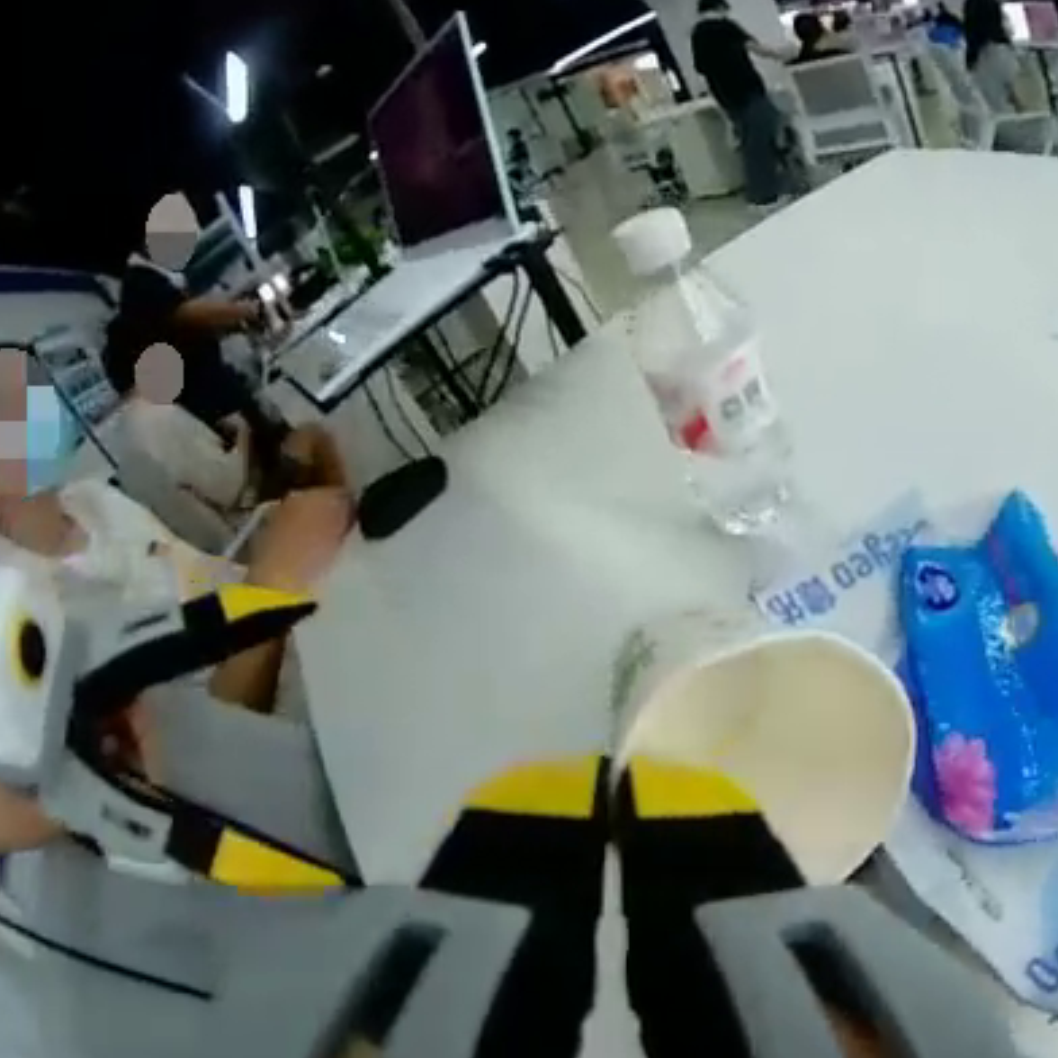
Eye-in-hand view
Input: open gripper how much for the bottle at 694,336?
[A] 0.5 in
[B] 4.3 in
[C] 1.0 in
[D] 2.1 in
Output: [D]
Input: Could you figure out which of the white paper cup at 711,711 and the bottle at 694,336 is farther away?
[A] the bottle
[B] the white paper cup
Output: [A]
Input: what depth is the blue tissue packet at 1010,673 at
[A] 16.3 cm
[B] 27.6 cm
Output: [A]
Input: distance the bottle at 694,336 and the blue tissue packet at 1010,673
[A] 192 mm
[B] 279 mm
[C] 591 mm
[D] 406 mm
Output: [A]
